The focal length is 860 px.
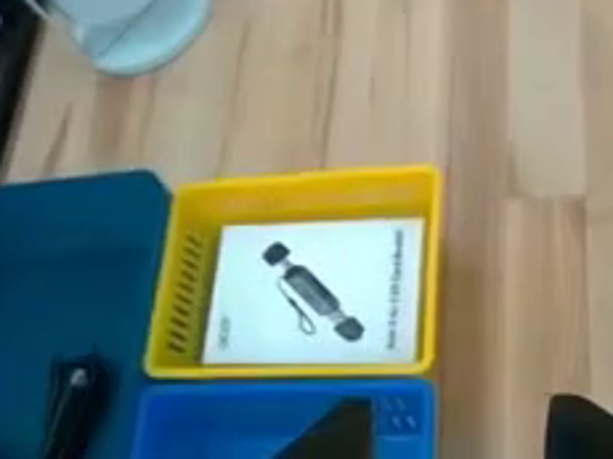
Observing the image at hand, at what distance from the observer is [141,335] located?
20.55 inches

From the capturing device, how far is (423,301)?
43.2cm

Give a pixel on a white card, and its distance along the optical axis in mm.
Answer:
[311, 293], 459 mm

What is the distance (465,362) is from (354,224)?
96 millimetres

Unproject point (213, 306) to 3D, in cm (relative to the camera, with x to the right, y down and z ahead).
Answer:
(-4.9, 4.3, 47.6)

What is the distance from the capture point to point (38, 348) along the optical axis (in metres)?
0.55

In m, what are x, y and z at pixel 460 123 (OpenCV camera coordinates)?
(0.094, -0.064, 0.519)

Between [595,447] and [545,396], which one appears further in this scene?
[545,396]

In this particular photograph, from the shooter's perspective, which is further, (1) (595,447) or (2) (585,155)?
(2) (585,155)

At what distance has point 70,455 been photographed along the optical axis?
49.2cm

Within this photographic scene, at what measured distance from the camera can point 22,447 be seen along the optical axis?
51.7 centimetres

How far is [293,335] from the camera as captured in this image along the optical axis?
1.484 feet

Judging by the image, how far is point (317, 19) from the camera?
59.5 cm

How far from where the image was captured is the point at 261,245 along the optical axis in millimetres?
484

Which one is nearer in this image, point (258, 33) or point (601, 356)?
point (601, 356)

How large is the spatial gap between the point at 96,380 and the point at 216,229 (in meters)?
0.11

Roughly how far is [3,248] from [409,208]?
10.94 inches
